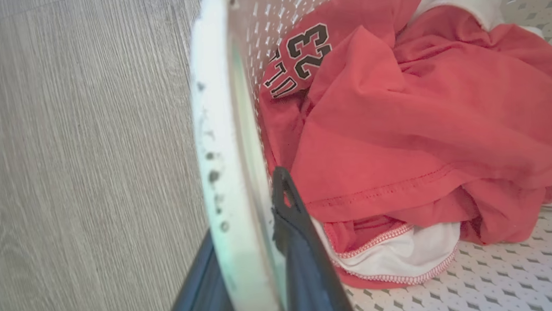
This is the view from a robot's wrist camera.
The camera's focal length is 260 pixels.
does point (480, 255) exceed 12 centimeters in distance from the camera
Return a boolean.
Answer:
true
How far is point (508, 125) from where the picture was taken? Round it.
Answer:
Point (508, 125) sits about 16 centimeters away.
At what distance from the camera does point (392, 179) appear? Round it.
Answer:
The camera is 16 centimeters from point (392, 179).
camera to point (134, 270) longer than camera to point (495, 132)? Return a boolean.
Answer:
true
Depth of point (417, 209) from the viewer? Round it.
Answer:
16 centimeters.
